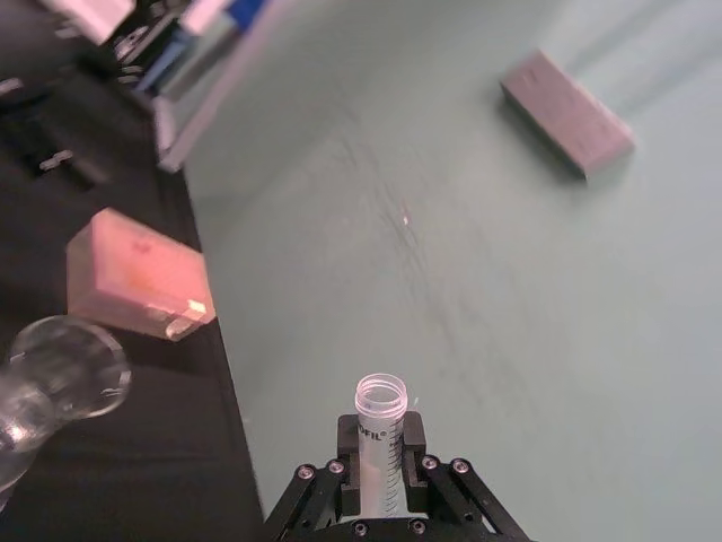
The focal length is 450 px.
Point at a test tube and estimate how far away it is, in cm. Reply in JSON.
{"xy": [381, 400], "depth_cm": 14.9}
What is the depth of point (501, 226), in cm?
75.5
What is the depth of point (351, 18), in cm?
109.3
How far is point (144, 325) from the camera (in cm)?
40.5
